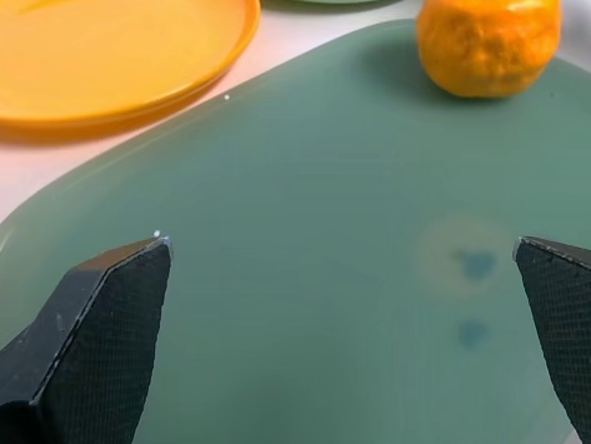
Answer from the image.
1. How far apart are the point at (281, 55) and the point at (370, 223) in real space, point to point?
141 millimeters.
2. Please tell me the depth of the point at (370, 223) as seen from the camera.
208 millimeters.
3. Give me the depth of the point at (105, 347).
71 millimeters.
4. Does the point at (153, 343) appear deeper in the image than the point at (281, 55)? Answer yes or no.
No.
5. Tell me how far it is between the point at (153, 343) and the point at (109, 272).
20 millimeters.
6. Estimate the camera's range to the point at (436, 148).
238 millimeters.
